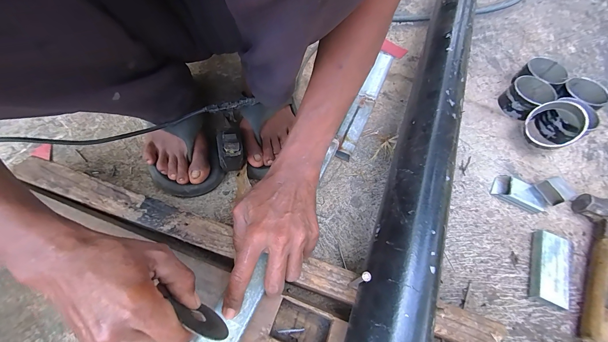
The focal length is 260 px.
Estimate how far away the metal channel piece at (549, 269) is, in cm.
36.2
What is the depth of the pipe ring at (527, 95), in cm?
50.1
